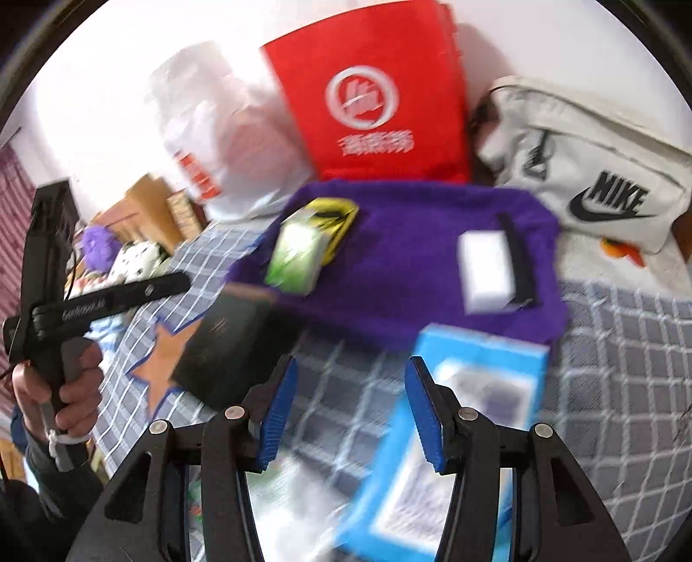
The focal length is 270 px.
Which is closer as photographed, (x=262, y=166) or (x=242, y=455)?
(x=242, y=455)

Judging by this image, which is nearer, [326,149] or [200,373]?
[200,373]

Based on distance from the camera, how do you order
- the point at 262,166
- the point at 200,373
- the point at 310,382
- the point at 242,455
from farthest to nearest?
1. the point at 262,166
2. the point at 310,382
3. the point at 200,373
4. the point at 242,455

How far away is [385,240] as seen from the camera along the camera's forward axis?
31.2 cm

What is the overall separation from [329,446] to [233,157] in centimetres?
37.5

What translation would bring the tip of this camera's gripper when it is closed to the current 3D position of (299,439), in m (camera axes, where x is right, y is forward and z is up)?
(-0.046, 0.074, -0.088)

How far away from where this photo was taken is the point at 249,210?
40.4cm

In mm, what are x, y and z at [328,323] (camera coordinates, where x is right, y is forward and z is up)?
(-20, 233, -26)

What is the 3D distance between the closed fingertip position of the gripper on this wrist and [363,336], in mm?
95

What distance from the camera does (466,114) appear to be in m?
0.25

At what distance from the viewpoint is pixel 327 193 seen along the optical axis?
36.8 cm

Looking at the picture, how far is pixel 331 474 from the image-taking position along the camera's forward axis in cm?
17.9

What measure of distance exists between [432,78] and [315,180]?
0.856 ft

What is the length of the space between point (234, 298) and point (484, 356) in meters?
0.22

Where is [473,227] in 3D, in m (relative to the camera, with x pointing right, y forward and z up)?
(0.142, 0.281, 0.079)

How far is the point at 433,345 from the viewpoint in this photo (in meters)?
0.17

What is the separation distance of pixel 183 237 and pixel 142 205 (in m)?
0.21

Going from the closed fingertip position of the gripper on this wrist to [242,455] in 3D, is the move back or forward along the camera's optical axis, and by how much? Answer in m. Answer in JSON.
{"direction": "back", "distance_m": 0.069}

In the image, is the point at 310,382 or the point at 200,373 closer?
the point at 200,373

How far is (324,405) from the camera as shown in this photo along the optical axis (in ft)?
0.71

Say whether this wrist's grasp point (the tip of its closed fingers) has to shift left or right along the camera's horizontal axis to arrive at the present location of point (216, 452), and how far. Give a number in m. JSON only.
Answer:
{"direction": "left", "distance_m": 0.037}

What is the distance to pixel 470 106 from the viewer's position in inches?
11.01

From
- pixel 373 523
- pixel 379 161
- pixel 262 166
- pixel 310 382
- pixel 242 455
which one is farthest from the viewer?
pixel 262 166

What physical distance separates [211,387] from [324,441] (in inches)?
4.06

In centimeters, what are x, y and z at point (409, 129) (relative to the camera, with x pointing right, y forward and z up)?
(6.8, 26.8, 19.6)

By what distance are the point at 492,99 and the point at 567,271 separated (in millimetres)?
220

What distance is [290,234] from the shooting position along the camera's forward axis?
11.12 inches
